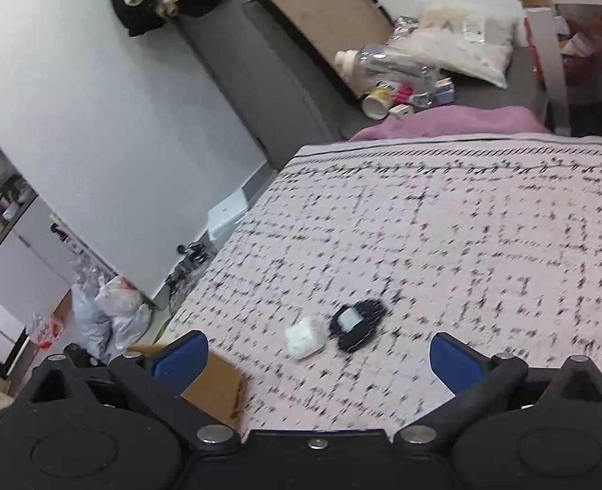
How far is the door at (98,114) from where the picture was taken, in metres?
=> 1.172 m.
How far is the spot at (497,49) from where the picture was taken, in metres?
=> 0.623 m.
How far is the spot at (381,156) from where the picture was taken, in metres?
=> 0.536 m.
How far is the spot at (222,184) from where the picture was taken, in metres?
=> 1.613 m.
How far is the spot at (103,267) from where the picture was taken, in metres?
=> 1.448 m.
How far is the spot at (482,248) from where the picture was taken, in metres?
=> 0.339 m.
